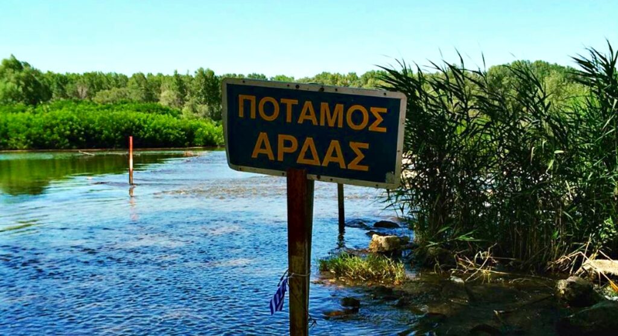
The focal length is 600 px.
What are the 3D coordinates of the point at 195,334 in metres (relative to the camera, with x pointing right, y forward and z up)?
(-1.31, 6.98, -1.92)

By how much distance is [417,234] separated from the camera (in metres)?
10.4

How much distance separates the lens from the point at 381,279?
918cm

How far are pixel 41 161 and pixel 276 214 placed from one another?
28.5 metres

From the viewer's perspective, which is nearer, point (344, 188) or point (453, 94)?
point (453, 94)

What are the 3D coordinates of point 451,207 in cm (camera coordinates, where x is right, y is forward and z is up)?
(226, 963, -63)

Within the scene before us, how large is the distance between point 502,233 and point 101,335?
6018mm

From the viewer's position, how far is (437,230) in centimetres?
978

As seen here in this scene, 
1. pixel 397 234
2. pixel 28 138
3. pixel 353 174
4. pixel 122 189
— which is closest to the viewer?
pixel 353 174

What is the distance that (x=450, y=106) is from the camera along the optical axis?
980 cm

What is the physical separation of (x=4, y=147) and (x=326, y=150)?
57871 mm

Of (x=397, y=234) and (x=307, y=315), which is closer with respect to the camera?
(x=307, y=315)

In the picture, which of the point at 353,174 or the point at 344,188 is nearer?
the point at 353,174

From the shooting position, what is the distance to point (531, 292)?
8375mm

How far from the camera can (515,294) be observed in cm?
830

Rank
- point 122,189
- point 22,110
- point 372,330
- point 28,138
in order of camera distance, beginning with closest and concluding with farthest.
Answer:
1. point 372,330
2. point 122,189
3. point 28,138
4. point 22,110

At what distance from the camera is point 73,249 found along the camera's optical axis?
11.7 meters

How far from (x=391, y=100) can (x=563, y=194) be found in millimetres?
6511

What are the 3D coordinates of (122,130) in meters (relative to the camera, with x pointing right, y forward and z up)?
(-18.99, 61.47, 3.83)

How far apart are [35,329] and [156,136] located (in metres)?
59.6

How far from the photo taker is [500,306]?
781 cm

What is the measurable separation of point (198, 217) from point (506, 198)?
8986mm

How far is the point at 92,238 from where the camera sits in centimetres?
1288
